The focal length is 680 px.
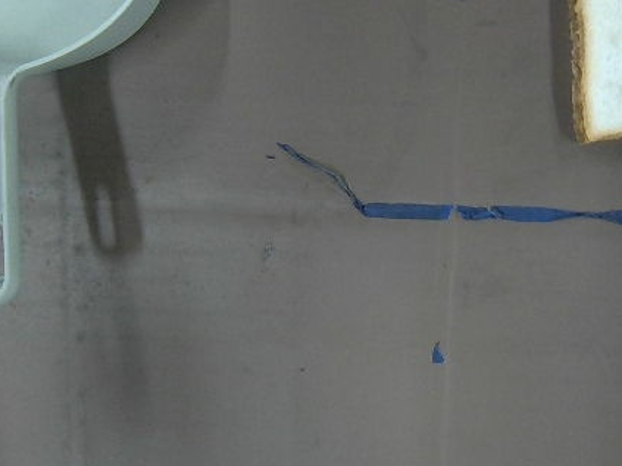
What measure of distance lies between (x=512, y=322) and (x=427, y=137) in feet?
0.445

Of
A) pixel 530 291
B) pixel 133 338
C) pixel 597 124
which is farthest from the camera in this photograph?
pixel 133 338

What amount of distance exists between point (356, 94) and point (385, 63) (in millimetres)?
27

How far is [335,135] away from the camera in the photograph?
44.6cm

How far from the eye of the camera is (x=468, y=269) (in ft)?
1.463

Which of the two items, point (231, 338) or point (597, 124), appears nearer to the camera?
point (597, 124)

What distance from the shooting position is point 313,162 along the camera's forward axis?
0.449m

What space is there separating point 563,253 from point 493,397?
4.26 inches

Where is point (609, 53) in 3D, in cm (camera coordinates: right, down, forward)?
(18.2, -11.0, 40.9)

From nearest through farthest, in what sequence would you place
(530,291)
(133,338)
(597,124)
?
(597,124) → (530,291) → (133,338)

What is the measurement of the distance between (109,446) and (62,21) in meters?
0.283

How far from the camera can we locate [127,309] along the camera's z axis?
1.543ft

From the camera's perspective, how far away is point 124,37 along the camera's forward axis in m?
0.438

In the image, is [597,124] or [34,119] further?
[34,119]

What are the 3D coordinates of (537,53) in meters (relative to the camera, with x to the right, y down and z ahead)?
(0.144, -0.114, 0.429)

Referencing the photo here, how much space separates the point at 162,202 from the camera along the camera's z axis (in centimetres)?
46.1

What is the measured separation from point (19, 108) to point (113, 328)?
0.156 m

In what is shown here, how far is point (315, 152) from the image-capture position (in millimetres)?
448

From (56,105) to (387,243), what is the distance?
232 millimetres

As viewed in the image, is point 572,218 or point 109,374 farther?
point 109,374

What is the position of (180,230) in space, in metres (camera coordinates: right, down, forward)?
(-0.086, -0.002, 0.462)

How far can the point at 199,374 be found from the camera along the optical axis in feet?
1.542

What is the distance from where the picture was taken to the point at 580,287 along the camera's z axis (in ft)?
1.442
